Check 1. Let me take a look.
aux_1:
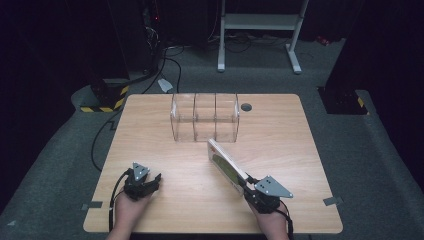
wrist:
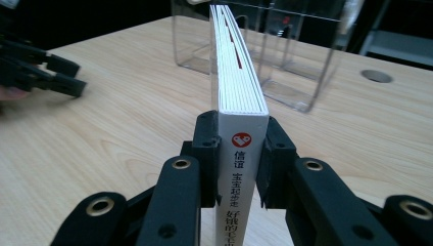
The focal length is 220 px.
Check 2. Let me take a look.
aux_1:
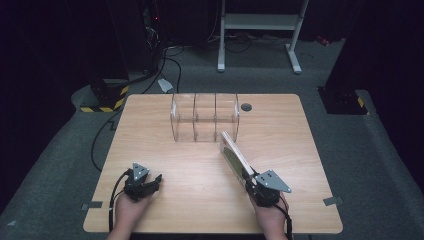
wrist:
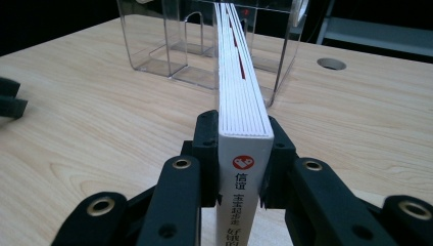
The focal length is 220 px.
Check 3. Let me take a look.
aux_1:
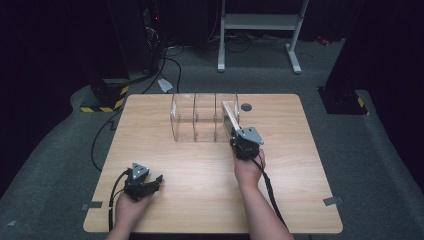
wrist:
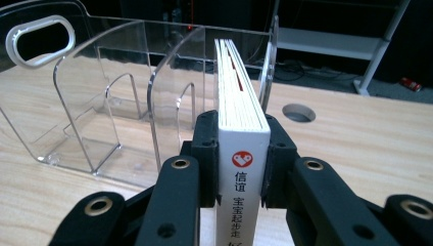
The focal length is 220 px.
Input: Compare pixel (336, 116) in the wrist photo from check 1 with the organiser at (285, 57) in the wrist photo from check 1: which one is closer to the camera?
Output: pixel (336, 116) in the wrist photo from check 1
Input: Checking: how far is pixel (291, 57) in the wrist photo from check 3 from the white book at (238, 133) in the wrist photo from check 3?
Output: 84 in
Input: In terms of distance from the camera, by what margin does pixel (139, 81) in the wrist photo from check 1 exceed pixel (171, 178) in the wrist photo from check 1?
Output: 11 in
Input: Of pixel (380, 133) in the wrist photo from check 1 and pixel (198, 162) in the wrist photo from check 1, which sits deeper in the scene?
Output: pixel (380, 133) in the wrist photo from check 1
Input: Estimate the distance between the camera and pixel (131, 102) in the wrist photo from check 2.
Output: 12 in
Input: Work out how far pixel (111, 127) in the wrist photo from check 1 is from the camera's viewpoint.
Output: 10 in
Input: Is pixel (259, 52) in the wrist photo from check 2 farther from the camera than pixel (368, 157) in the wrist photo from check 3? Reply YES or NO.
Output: YES
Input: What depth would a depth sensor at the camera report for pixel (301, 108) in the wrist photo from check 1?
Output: 12 in
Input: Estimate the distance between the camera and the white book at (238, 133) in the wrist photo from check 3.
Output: 3 in
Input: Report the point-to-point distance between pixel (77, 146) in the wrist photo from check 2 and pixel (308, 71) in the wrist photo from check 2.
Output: 14 in
